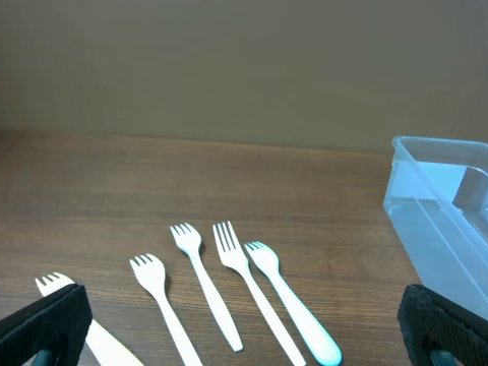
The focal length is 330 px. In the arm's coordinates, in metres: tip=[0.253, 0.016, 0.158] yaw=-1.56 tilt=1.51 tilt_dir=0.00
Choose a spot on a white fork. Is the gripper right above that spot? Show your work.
White fork: at (232, 255)
Spot straight below the gripper: below the image
Error right in the image ≈ -0.006 m
Error up in the image ≈ 0.202 m
Image right, in the arm's axes = (cos(yaw), sin(yaw)) = (cos(-1.56), sin(-1.56)) = (0.011, -1.000)
Image up, in the arm's axes = (-sin(yaw), cos(yaw)) = (1.000, 0.011)
Move = error right × image right + error up × image up = -0.006 × (0.011, -1.000) + 0.202 × (1.000, 0.011) = (0.202, 0.008) m
New position = tip + move = (0.253, 0.016) + (0.202, 0.008) = (0.455, 0.024) m
Distance to move = √(0.202² + 0.008²) = 0.202 m
Lined up (within 0.02 m)? 0.202 ≥ 0.02, so no
